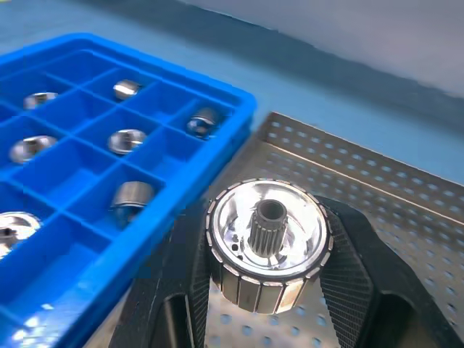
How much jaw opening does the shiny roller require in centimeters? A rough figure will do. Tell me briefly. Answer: Approximately 3 cm.
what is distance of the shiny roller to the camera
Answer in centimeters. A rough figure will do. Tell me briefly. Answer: Close to 7 cm.
